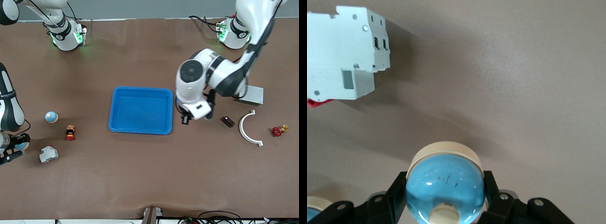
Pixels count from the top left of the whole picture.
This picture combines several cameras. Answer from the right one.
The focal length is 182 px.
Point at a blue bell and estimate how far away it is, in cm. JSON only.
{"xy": [444, 187], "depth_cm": 11.6}
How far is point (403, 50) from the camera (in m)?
0.16
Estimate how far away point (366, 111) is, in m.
0.18
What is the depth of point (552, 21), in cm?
15.9
